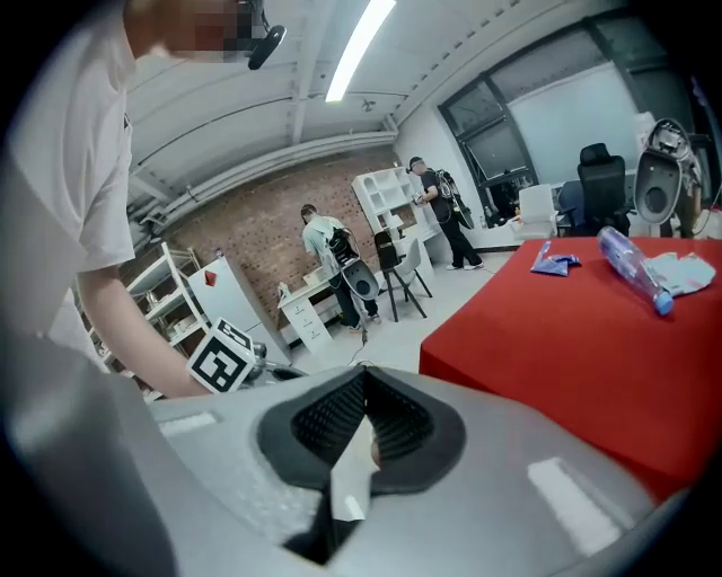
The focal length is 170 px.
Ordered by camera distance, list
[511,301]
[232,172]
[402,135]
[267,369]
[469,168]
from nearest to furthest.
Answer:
[267,369], [511,301], [232,172], [469,168], [402,135]

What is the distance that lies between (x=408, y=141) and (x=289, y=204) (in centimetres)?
242.0

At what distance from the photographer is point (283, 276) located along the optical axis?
2362 millimetres

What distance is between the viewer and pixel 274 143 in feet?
6.43

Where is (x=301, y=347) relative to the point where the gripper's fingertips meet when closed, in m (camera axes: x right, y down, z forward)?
(-0.896, 0.882, 2.198)

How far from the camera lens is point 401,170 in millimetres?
2682

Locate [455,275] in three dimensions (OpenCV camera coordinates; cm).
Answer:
(131.8, -11.5, 228.1)

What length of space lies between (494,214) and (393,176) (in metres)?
1.81

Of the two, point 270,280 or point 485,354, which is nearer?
point 485,354

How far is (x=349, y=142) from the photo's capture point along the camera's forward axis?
222.0cm

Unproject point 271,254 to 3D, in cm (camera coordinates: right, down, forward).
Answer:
(-134.2, -42.7, 227.2)

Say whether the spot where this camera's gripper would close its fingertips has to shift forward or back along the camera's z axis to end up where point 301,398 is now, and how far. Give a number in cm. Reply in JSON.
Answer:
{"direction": "back", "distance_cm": 3.3}

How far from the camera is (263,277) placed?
2.25m

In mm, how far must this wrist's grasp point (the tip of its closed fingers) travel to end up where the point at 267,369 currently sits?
196

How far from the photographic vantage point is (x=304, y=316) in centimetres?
197.3

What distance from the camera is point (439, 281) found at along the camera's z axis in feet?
7.76

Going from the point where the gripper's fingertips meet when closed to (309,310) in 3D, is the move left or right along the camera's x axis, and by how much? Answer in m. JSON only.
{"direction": "left", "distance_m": 0.653}

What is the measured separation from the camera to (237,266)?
1926 mm

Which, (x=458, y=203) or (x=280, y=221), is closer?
(x=458, y=203)

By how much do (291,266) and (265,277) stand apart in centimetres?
41.4

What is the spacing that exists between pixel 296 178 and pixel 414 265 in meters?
2.23

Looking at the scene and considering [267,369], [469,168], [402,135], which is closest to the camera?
[267,369]

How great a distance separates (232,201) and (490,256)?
13.014ft

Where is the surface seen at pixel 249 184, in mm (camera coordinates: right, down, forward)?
(-1692, -1477, 2037)

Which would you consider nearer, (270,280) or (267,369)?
(267,369)

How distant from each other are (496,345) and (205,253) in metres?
3.00

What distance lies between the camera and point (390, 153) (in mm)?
2888
